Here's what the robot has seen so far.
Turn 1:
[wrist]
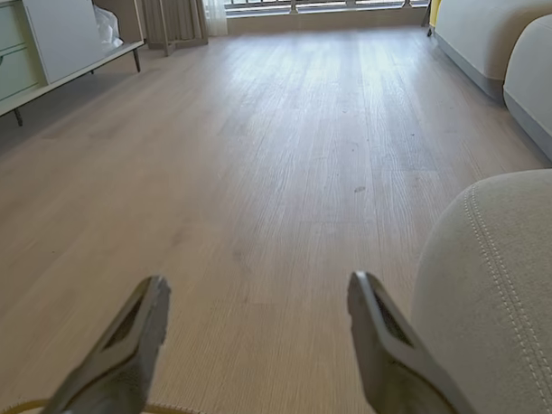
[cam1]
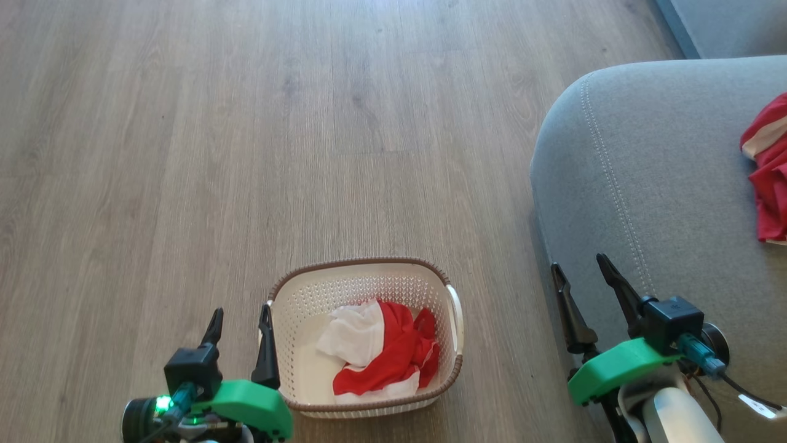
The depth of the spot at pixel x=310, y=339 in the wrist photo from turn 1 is 747 mm.
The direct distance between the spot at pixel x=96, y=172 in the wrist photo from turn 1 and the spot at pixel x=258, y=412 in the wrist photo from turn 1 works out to 1035 mm.
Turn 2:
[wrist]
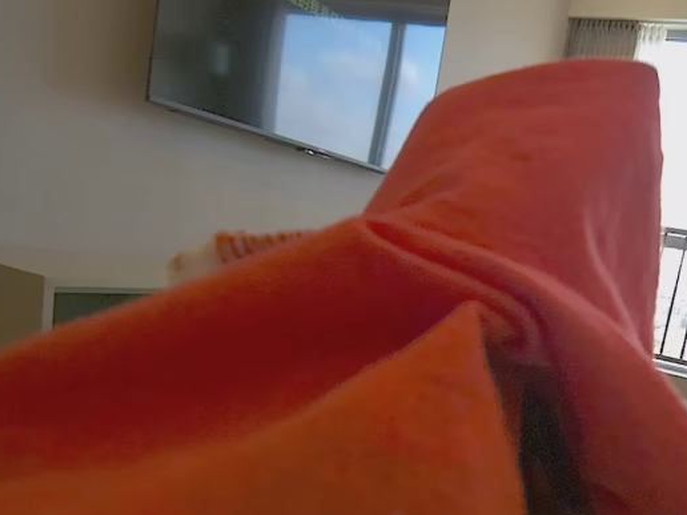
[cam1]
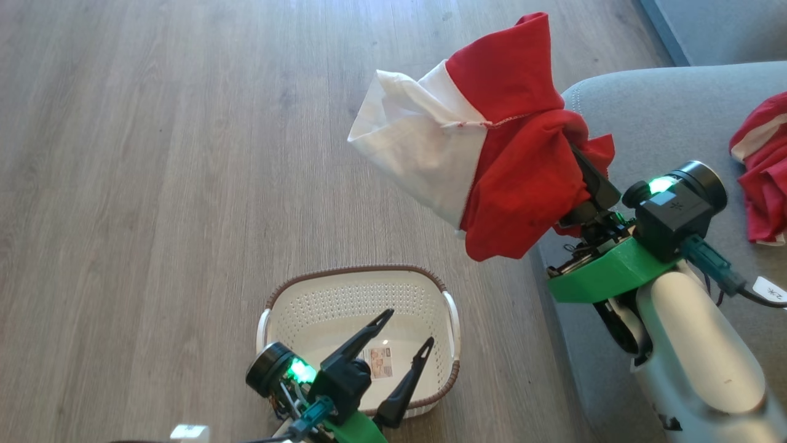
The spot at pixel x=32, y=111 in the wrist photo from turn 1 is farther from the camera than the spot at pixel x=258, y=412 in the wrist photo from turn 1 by 1452 mm.
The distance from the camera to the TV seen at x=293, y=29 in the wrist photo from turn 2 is 1896 mm.
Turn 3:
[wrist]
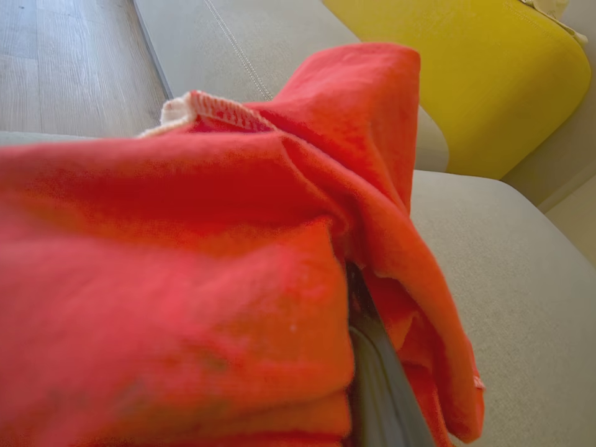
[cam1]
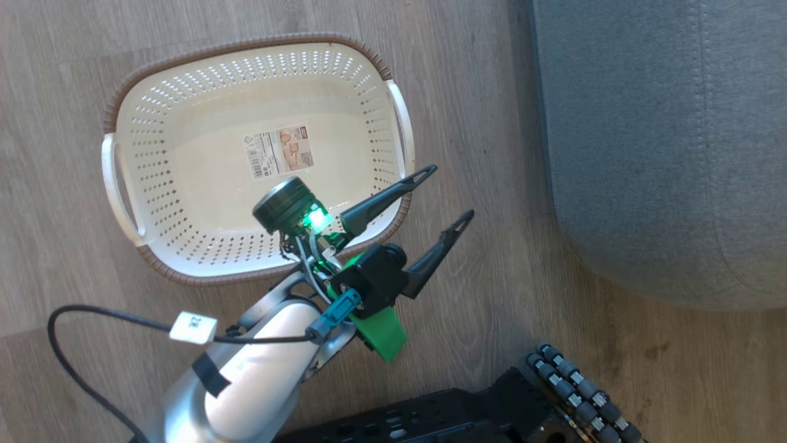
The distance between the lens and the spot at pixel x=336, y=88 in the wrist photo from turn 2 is 2062 mm.
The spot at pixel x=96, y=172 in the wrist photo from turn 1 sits 1408 mm from the camera.
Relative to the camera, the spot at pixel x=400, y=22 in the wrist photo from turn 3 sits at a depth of 852 mm.
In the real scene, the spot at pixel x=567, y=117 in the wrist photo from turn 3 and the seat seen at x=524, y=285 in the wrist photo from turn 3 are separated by 678 mm, point to point.
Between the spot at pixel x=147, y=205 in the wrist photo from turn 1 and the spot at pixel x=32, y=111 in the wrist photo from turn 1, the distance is 1299 mm.
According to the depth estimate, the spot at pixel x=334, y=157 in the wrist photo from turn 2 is 2117 mm from the camera.
